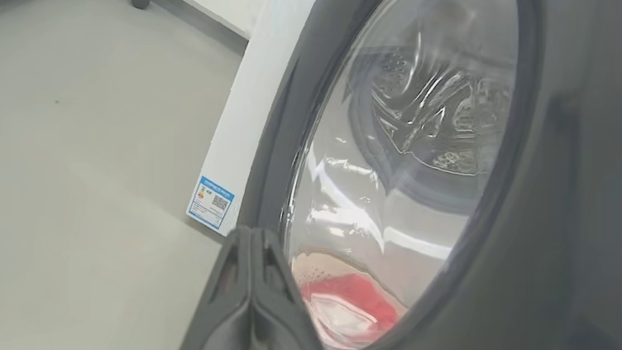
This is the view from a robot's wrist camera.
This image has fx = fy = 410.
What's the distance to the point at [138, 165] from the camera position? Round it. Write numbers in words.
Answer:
Seventy-five centimetres
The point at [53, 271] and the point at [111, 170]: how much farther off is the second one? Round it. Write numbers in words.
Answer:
Seventeen centimetres
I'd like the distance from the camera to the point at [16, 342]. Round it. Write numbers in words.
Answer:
Forty-six centimetres
